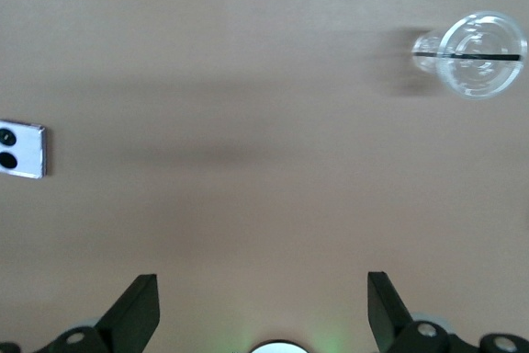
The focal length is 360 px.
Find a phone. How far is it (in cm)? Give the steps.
Position in the image: (20, 150)
Endpoints: (19, 122), (19, 176)
Size in the image = 176 - 122 = 54 px
Actual size: about 9.1 cm
Distance from the camera = focal length * actual size / size in the image = 360 * 9.1 / 54 = 60.7 cm
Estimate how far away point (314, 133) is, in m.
0.57
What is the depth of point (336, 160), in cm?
58.6
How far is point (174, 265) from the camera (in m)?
0.65
